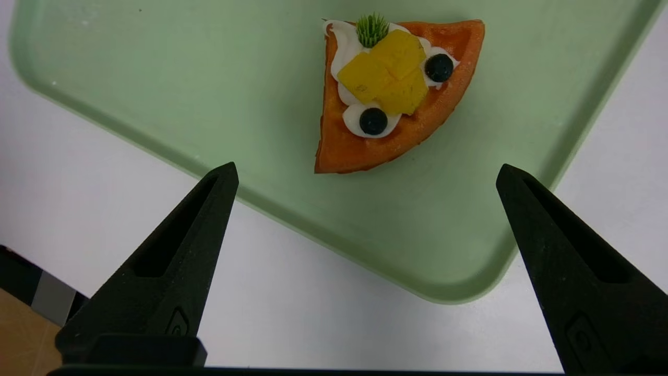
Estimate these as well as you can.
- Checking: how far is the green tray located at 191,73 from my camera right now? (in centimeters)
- Its depth is about 23.2 centimeters.
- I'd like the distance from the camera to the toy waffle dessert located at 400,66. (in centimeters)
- I'd estimate 15.1 centimeters.
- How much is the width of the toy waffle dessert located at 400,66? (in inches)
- Best guess: 2.7 inches.
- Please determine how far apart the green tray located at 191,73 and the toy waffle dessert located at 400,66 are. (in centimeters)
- Roughly 15.4 centimeters in a straight line.
